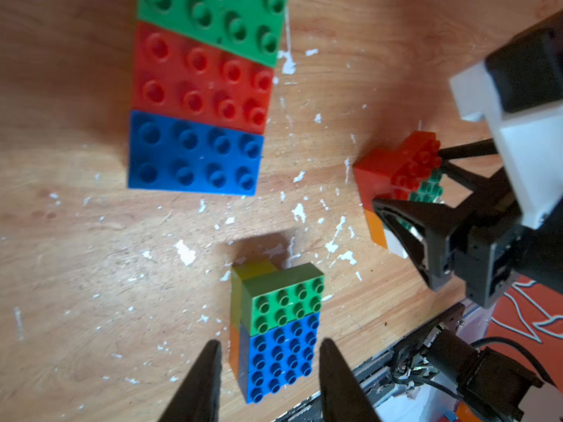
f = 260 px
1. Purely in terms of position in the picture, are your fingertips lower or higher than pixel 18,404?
Higher
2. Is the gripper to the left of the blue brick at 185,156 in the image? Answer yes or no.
No
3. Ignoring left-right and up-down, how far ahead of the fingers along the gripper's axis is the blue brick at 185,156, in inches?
2.2
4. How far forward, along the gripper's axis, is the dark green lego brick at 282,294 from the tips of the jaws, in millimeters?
75
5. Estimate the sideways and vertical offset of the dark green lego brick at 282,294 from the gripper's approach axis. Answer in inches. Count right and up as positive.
0.4, -1.8
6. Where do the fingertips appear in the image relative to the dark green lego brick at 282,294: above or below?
Below
